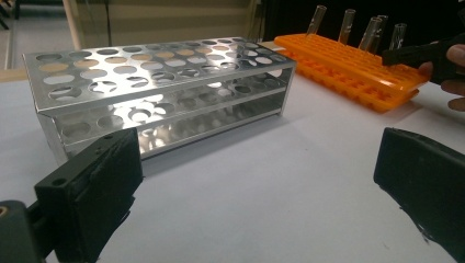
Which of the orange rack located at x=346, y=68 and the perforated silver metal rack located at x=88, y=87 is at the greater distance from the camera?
The orange rack.

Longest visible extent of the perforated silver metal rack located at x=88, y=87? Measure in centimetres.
23.9 cm.

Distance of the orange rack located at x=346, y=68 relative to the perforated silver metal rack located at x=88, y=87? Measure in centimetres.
34.6 cm.

